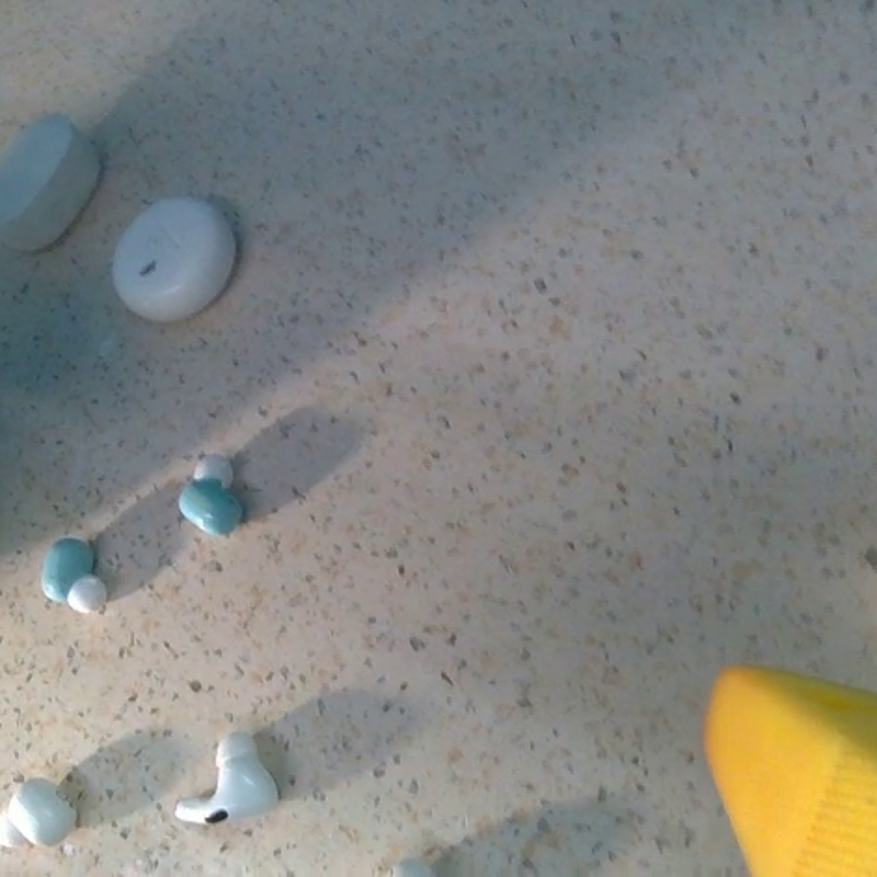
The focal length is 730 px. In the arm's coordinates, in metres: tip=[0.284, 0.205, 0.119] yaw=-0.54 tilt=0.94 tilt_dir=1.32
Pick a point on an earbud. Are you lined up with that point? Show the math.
Earbud: at (246, 792)
Spot straight below the gripper: (498, 735)
Error right in the image ≈ -0.067 m
Error up in the image ≈ -0.013 m
Image right, in the arm's axes = (cos(yaw), sin(yaw)) = (cos(-0.54), sin(-0.54)) = (0.858, -0.514)
Image up, in the arm's axes = (-sin(yaw), cos(yaw)) = (0.514, 0.858)
Move = error right * image right + error up * image up = -0.067 * (0.858, -0.514) + (-0.013) * (0.514, 0.858) = (-0.064, 0.023) m
Goal = tip + move = (0.284, 0.205) + (-0.064, 0.023) = (0.220, 0.228) m
Length of the move = sqrt((-0.064)^2 + 0.023^2) = 0.068 m
Lined up (within 0.02 m)? 0.068 >= 0.02, so no
